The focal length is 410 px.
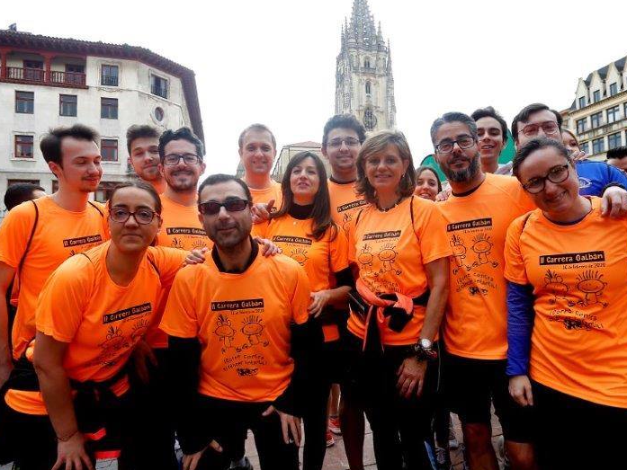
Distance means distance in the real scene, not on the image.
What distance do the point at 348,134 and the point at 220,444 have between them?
102 inches

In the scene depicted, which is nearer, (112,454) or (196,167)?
(112,454)

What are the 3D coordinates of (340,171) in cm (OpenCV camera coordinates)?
(26, -58, 369)

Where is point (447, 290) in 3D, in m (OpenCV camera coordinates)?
(0.84, 0.35, 2.46)

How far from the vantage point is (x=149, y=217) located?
2.49 metres

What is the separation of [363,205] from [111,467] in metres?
3.63

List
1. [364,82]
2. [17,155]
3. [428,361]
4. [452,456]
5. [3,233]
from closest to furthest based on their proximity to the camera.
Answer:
[428,361]
[3,233]
[452,456]
[17,155]
[364,82]

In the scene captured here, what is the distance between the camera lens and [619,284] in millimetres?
1925

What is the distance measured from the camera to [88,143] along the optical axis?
3.10m

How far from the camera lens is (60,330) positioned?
2.32 meters

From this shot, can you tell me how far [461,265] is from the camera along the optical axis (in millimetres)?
2536

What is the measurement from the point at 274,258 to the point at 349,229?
71 cm

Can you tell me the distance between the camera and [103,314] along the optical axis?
244 centimetres

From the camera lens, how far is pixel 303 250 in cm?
310

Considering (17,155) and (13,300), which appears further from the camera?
(17,155)

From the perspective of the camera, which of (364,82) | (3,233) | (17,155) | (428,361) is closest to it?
(428,361)

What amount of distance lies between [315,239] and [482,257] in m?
1.23

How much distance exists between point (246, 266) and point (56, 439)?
1.50 metres

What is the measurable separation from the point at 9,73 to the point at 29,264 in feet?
114

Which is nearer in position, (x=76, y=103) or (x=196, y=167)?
(x=196, y=167)

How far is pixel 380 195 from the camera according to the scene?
9.01ft

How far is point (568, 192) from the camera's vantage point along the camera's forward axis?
2044mm

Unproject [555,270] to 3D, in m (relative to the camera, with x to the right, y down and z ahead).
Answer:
(1.29, 0.19, 2.06)
